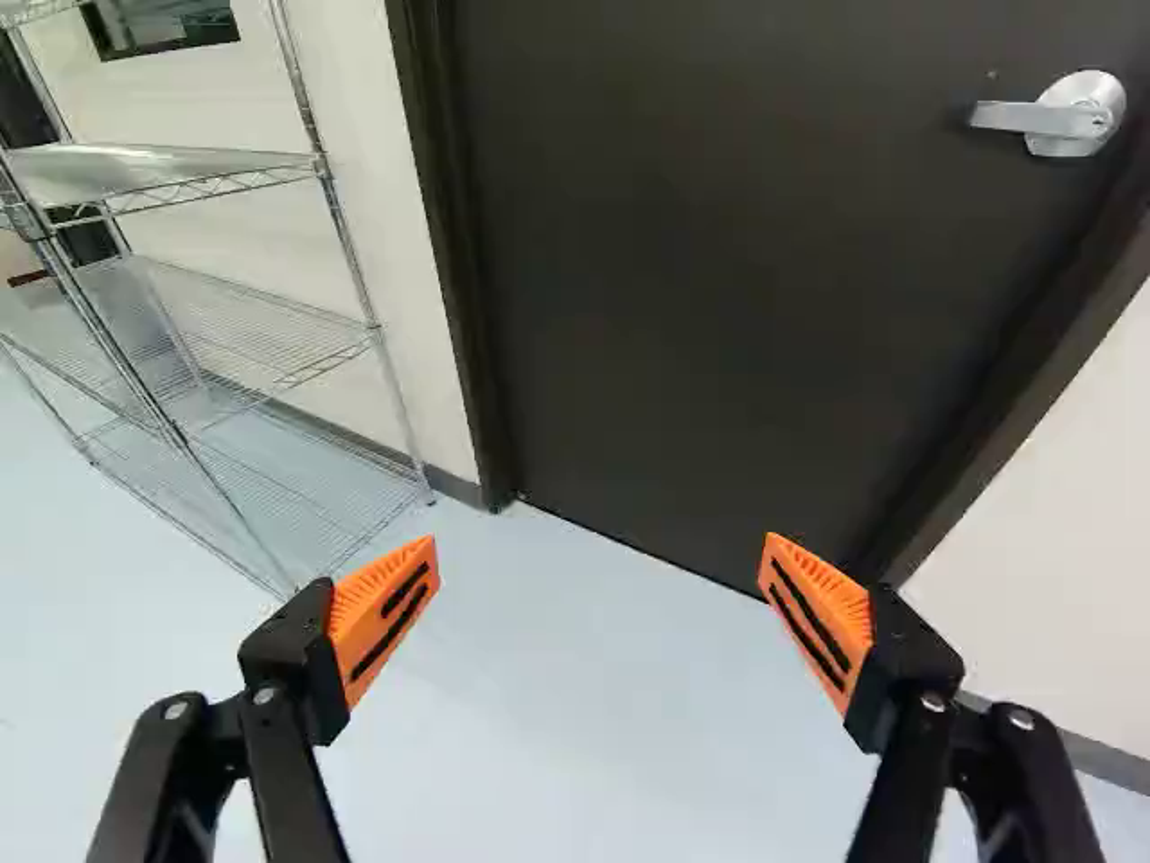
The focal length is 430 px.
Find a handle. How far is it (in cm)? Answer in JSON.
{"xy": [1061, 121], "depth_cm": 38.7}
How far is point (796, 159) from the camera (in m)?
0.520
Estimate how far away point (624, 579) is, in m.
1.051
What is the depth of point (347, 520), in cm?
116.7
